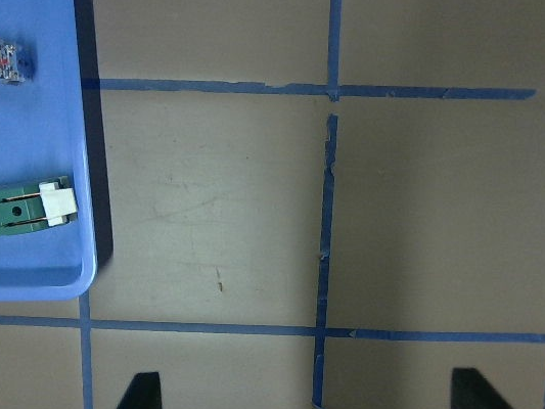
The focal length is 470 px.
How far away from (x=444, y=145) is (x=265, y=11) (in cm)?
20.6

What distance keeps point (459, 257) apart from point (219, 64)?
295 mm

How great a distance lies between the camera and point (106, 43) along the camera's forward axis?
43.4 cm

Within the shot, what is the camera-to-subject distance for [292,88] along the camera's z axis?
17.30 inches

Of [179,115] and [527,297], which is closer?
[179,115]

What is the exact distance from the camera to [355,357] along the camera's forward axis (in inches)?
19.17

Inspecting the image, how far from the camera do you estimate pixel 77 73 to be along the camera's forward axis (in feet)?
1.34

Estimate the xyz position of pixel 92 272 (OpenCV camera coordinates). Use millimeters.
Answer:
(-167, 63, 438)

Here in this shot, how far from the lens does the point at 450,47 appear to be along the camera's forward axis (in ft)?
1.42

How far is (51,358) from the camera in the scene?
0.49m

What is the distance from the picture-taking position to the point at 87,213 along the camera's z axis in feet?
1.41

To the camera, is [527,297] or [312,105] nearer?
[312,105]

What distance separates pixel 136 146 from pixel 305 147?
160 millimetres

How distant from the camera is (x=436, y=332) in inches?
18.97

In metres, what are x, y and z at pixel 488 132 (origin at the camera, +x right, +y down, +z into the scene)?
(0.201, -0.067, 0.445)

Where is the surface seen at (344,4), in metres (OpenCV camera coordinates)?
(0.064, -0.178, 0.426)

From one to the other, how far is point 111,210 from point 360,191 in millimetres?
242

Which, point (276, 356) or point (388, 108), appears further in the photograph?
point (276, 356)

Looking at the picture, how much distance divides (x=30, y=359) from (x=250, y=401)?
234 mm

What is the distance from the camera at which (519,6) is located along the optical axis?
0.43m

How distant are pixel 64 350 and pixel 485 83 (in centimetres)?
49.0
